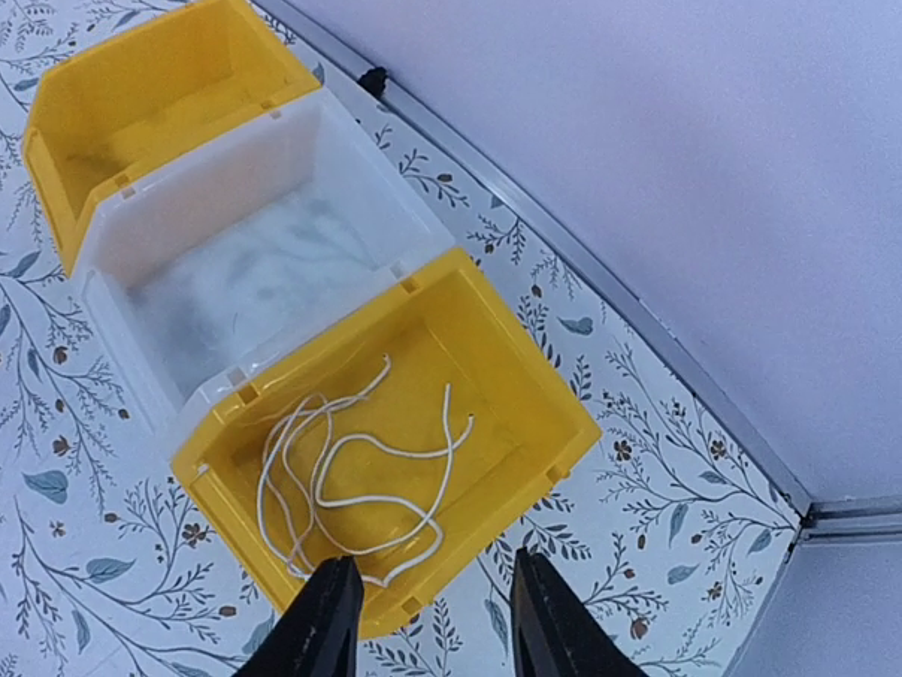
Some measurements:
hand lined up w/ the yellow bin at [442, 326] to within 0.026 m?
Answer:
no
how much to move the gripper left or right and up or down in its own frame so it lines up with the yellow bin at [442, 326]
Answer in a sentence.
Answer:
You'd move 0.009 m to the right and 0.043 m down.
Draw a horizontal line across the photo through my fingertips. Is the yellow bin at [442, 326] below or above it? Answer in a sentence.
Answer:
The yellow bin at [442, 326] appears above the fingertips in the photo.
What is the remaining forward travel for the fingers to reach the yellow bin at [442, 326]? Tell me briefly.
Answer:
Approximately 0.201 m.
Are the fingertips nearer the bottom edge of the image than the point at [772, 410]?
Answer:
Yes.
